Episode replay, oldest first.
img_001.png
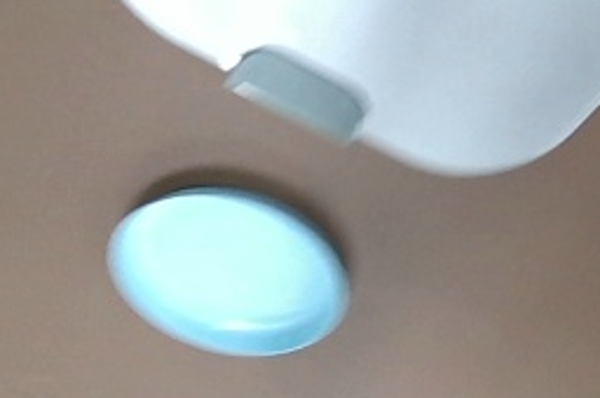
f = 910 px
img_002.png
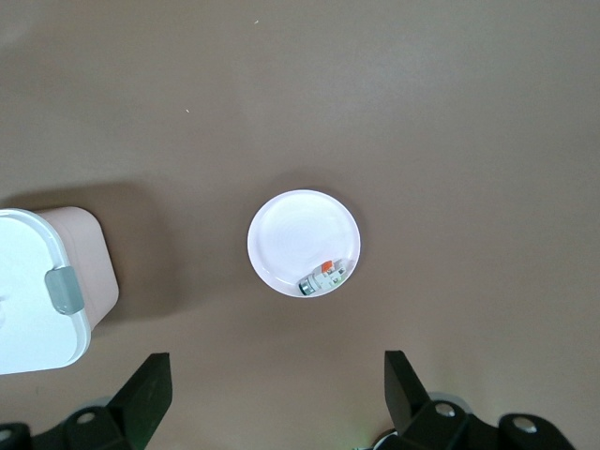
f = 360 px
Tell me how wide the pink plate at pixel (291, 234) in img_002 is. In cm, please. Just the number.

18.4

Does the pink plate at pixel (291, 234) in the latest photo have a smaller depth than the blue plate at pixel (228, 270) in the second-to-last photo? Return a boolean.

True

